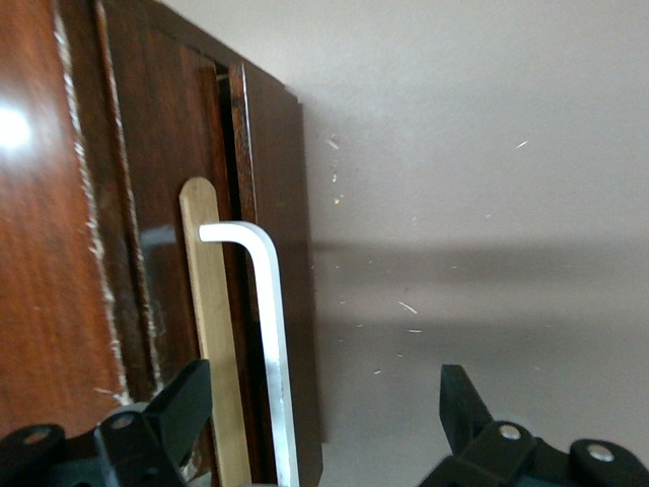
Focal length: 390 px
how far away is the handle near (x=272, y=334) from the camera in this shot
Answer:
17.9 cm.
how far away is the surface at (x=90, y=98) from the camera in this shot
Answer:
12.2 cm.
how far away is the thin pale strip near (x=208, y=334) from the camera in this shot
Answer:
16.9 cm.
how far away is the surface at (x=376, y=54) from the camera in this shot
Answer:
29.1 cm.
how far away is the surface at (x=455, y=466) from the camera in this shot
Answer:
8.5 cm.
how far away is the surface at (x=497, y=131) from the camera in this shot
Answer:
28.3 cm.
